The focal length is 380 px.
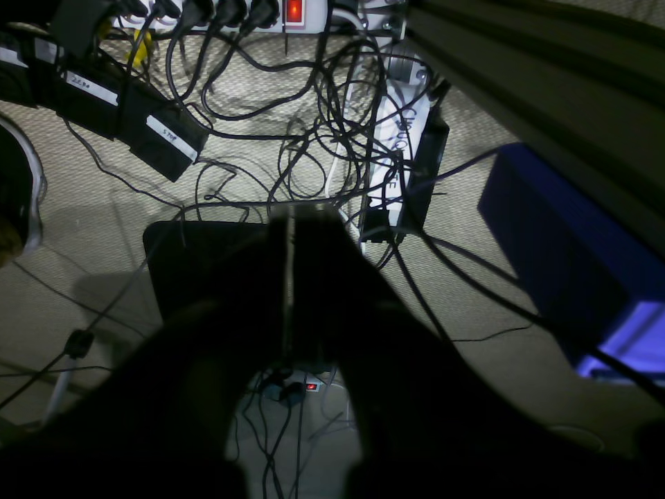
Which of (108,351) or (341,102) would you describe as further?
(108,351)

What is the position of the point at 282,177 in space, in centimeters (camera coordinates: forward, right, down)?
(71.2, -9.6, -13.6)

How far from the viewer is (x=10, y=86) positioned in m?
0.57

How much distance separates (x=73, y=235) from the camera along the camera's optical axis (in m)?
0.80

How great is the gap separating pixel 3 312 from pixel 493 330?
1.30m

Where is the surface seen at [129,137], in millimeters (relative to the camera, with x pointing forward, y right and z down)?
(628, -352, -194)

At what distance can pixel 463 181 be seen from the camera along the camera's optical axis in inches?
29.90

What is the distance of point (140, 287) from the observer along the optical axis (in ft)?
2.87

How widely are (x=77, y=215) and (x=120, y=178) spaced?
175 millimetres

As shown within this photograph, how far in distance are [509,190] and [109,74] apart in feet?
2.06

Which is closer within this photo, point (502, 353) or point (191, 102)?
point (191, 102)

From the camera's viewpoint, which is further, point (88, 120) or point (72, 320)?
point (72, 320)

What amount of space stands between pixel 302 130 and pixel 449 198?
0.33 meters

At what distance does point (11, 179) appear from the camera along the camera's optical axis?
2.280 ft

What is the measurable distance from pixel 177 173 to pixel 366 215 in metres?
0.36

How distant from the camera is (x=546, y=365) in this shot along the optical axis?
1.06m

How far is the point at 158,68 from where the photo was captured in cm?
59.2

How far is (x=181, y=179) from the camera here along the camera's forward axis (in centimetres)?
71.8

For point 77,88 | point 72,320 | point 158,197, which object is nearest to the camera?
point 77,88

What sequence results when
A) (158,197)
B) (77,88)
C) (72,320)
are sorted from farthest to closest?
(72,320)
(158,197)
(77,88)

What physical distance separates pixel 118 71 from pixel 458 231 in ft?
2.31

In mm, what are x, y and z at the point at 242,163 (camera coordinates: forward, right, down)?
(698, -170, -161)

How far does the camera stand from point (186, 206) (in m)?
0.75
